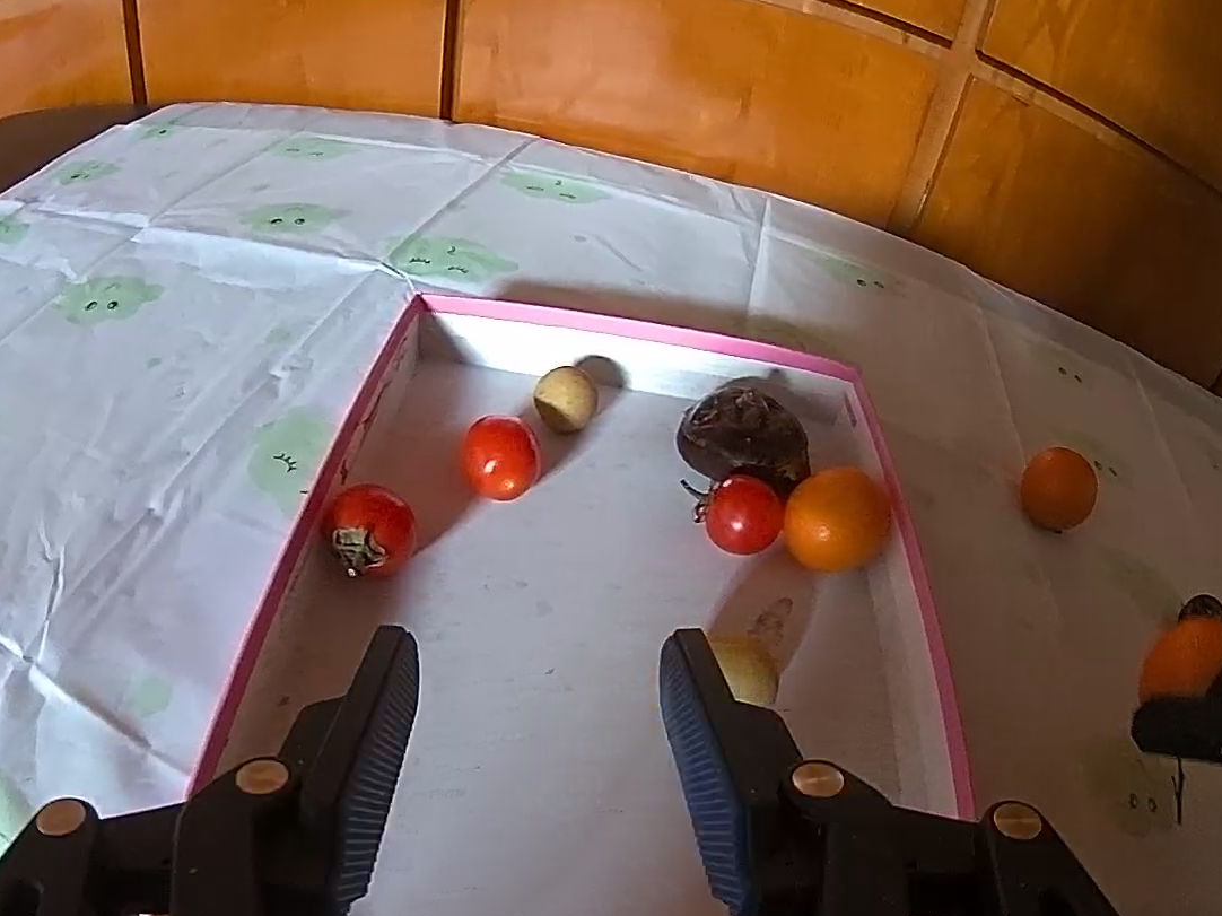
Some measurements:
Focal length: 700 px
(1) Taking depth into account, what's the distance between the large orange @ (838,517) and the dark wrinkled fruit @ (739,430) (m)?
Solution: 0.048 m.
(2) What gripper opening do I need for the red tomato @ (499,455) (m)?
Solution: 0.025 m.
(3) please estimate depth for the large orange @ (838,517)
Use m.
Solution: 0.207 m.
